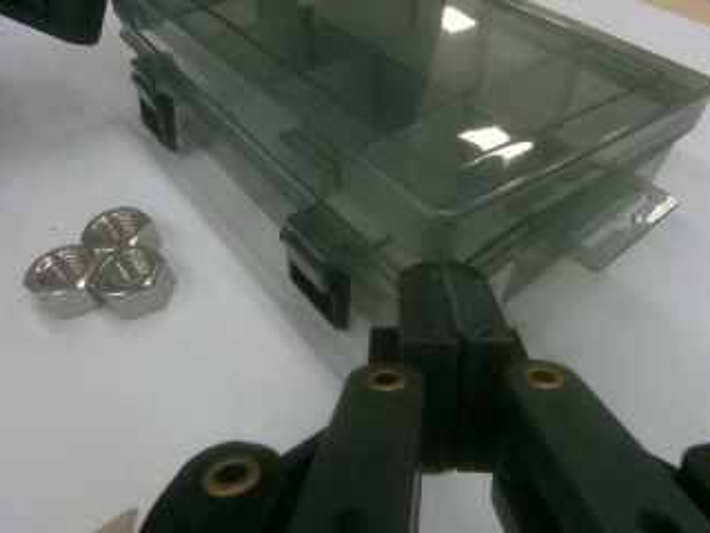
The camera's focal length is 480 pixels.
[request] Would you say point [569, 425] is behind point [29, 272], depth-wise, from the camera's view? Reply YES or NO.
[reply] NO
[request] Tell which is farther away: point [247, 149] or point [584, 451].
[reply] Point [247, 149], it's more distant.
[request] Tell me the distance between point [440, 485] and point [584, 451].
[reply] Roughly 2.8 inches in a straight line.
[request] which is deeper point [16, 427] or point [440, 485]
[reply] Point [16, 427] is more distant.
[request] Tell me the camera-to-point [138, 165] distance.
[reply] Close to 8.3 inches.
